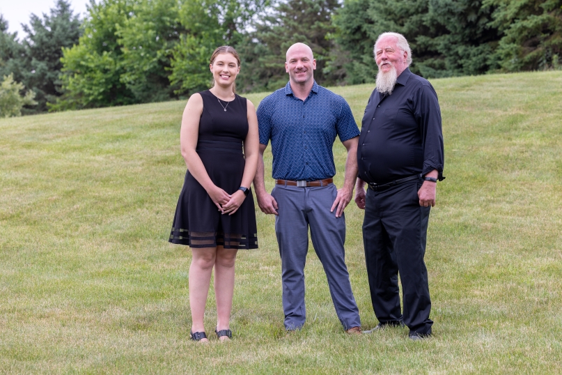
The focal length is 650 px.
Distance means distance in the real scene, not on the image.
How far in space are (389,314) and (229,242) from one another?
4.98 ft

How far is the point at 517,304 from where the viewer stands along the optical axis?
6.21 meters

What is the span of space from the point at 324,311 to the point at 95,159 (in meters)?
9.89

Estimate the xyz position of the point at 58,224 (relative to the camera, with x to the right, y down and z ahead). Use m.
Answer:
(-3.62, 0.59, 10.68)

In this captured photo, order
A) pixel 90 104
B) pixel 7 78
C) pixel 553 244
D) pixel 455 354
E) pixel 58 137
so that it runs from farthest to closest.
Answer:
pixel 90 104, pixel 7 78, pixel 58 137, pixel 553 244, pixel 455 354

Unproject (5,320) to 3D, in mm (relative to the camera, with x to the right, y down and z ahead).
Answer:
(-2484, 1198, 5959)

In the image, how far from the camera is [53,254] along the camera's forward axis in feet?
30.0

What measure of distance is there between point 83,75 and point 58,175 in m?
40.7

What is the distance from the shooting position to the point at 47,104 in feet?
176

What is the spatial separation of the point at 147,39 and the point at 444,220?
42.8 meters

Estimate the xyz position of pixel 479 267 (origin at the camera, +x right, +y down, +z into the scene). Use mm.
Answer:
(2398, 963, 7868)

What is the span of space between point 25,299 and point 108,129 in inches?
465

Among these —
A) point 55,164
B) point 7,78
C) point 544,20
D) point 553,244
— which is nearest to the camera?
point 553,244

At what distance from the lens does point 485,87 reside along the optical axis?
1884 centimetres

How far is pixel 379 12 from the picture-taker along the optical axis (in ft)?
118

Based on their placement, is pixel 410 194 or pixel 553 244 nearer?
pixel 410 194

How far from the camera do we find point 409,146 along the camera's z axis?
504 cm

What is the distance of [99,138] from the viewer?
16.9m

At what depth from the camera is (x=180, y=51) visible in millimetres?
48485

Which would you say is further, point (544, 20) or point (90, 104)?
point (90, 104)

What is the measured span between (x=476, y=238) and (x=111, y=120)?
1341 centimetres

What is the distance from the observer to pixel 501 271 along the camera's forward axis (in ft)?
24.9

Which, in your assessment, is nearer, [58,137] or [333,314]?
[333,314]
